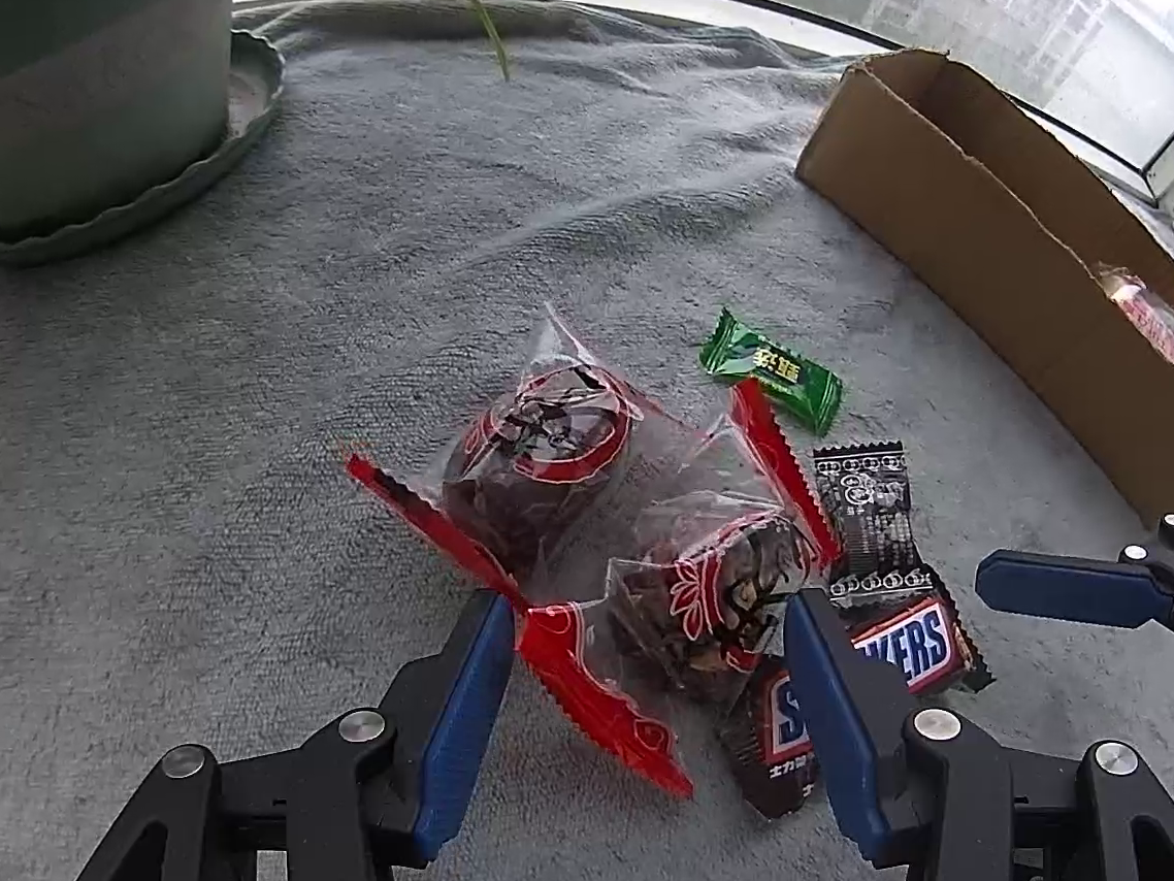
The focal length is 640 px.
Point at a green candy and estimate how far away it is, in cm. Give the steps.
Location: (732, 352)
Edge pixels: (711, 336), (836, 413)
Size in pixels = sqrt((836 - 711)**2 + (413 - 336)**2) = 147 px
Physical size ~ 4.6 cm
Depth = focal length * physical size / size in pixels = 640 * 4.6 / 147 = 20.0 cm
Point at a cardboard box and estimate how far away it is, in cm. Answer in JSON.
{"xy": [921, 151], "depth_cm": 21.9}
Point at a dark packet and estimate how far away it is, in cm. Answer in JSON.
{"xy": [893, 602], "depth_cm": 15.0}
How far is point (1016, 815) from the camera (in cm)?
6.1
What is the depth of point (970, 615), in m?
0.172
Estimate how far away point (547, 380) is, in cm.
13.3
